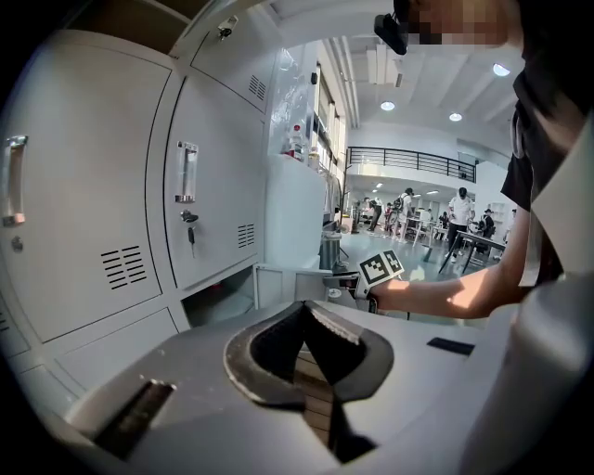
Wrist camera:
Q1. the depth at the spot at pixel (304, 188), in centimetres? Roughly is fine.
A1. 58 cm

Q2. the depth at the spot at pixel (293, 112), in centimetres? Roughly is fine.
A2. 60 cm

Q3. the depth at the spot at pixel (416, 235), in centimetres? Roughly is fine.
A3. 333 cm

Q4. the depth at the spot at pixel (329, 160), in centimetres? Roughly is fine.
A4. 388 cm

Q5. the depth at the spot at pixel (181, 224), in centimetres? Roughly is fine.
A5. 21 cm

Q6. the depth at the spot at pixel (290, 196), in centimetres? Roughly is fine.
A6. 49 cm

